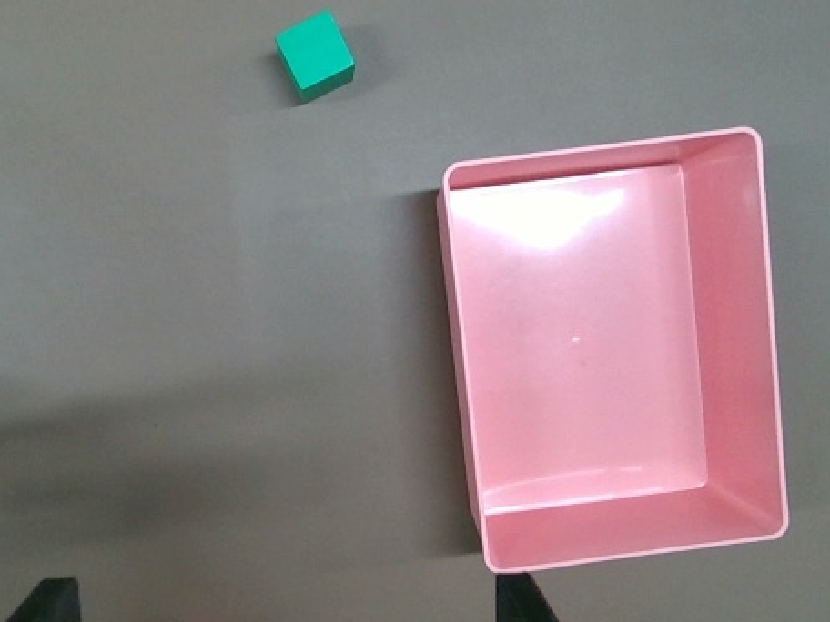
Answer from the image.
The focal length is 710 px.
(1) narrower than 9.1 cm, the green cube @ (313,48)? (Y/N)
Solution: Y.
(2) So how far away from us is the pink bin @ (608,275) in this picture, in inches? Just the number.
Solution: 24.9
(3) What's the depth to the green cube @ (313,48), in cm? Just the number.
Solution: 57.0
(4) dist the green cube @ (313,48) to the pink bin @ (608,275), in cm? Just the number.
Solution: 32.5
